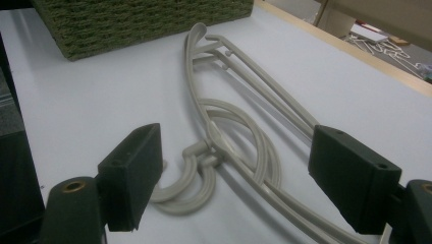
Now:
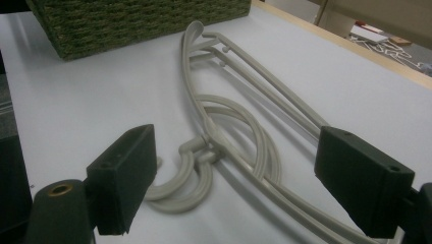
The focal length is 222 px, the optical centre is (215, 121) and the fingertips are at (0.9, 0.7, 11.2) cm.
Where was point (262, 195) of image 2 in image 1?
[262, 198]
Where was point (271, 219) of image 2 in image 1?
[270, 222]
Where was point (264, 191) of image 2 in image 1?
[264, 195]
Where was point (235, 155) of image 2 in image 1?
[237, 159]
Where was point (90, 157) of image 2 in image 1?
[95, 157]
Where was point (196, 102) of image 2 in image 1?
[198, 105]
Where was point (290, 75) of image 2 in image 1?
[290, 79]
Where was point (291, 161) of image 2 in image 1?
[291, 165]
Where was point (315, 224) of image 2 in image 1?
[311, 227]
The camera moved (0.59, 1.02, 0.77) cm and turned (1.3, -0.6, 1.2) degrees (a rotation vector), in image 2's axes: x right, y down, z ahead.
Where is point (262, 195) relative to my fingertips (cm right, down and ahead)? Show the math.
In image 1: (262, 198)
Lens distortion: small
Corrected for the turn = (262, 198) rotated by (-1.3, 0.6, -1.2) degrees = (267, 203)
Disparity in y = 203 - 195 = 8 px, too small to triangulate
Depth by eye ~ 20.1 cm
Right of the camera = (x - centre x) * depth / focal length = (262 - 215) * 20.1 / 222 = 4.3 cm
Down from the camera = (y - centre y) * depth / focal length = (195 - 121) * 20.1 / 222 = 6.7 cm
From the fingertips = (right, down, depth) - fingertips = (4.3, 6.7, 20.1) - (0.9, 0.7, 11.2) = (3.4, 6.0, 8.9) cm
Between the fingers? no
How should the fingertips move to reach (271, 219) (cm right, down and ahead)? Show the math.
In image 1: (270, 222)
Lens distortion: small
Corrected for the turn = (270, 222) rotated by (-1.3, 0.6, -1.2) degrees = (275, 227)
Disparity in y = 227 - 219 = 8 px, too small to triangulate
Depth by eye ~ 18.6 cm
Right of the camera = (x - centre x) * depth / focal length = (271 - 215) * 18.6 / 222 = 4.7 cm
Down from the camera = (y - centre y) * depth / focal length = (219 - 121) * 18.6 / 222 = 8.2 cm
From the fingertips = (right, down, depth) - fingertips = (4.7, 8.2, 18.6) - (0.9, 0.7, 11.2) = (3.8, 7.5, 7.4) cm
Between the fingers? no
